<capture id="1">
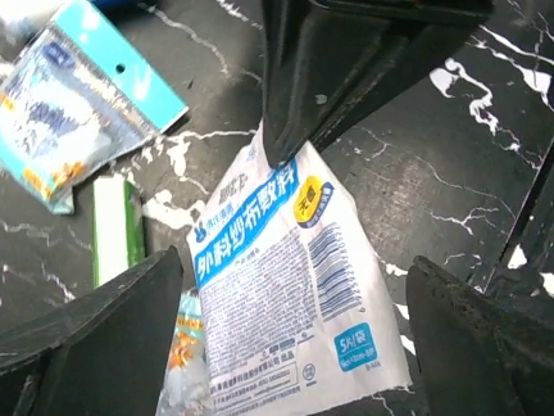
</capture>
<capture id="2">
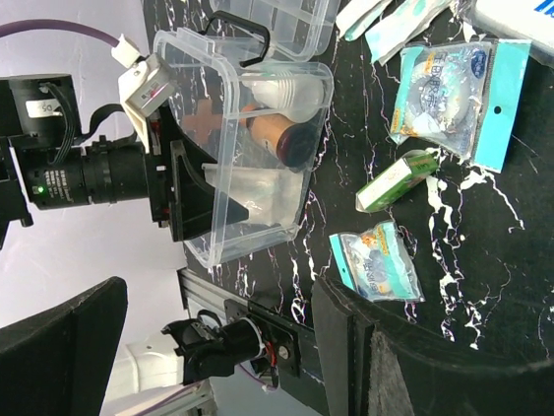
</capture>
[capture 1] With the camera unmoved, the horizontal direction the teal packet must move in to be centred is right.
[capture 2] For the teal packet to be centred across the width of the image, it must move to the left.
